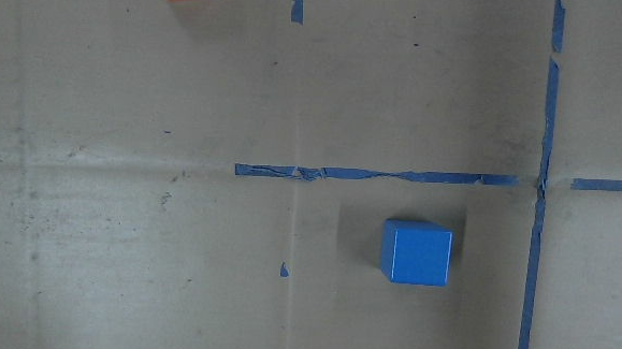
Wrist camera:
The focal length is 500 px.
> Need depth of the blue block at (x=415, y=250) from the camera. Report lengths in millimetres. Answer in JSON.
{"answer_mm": 428}
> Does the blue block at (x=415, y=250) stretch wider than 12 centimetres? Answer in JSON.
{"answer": false}
